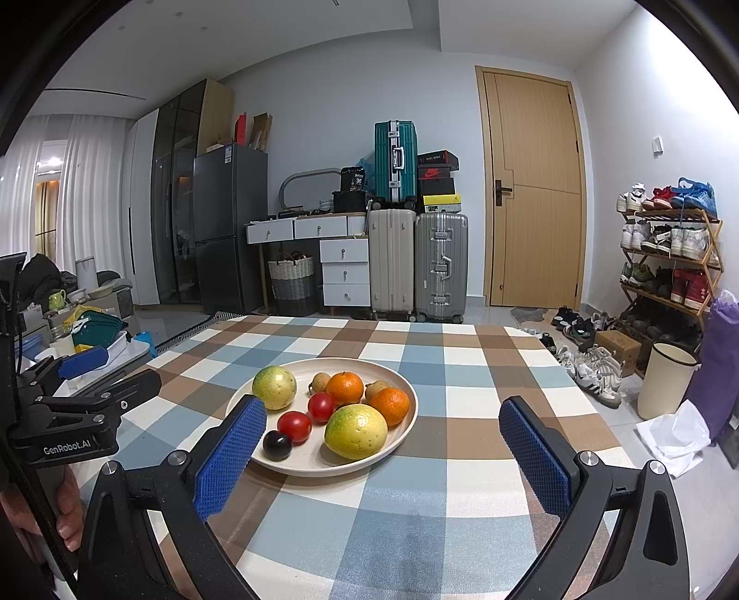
measured depth of the spot at (403, 492): 0.19 m
sensor-to-spot at (259, 194) distance: 2.29 m
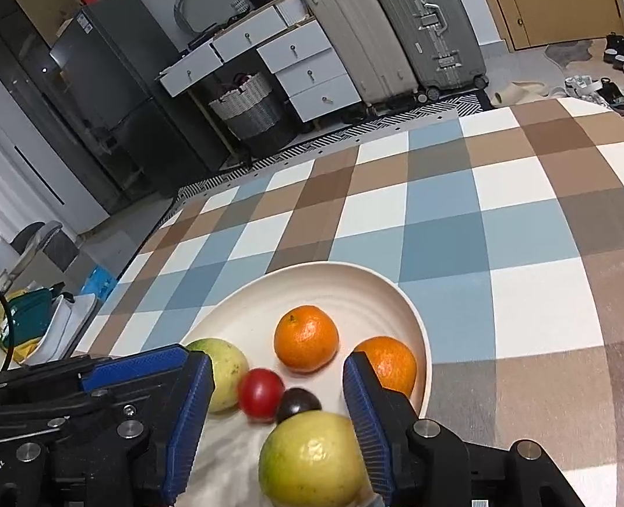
measured depth of the spot at (42, 231): 1.53 m
sensor-to-spot at (181, 126) distance: 2.09 m
